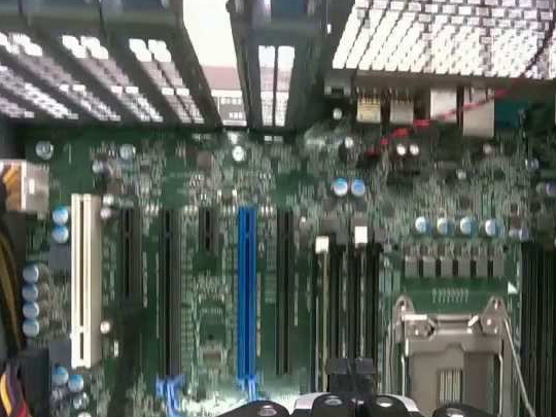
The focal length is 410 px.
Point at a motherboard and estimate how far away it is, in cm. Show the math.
Location: (203, 268)
Edge pixels: (25, 304), (519, 289)
Apparent size = √((519 − 25)² + (304 − 289)²) = 494 px
Actual size ≈ 27.0 cm
Depth = focal length × actual size ÷ apparent size = 410 × 27.0 ÷ 494 = 22.4 cm
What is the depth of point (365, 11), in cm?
13.8
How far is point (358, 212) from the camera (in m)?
0.23
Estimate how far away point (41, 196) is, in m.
0.20
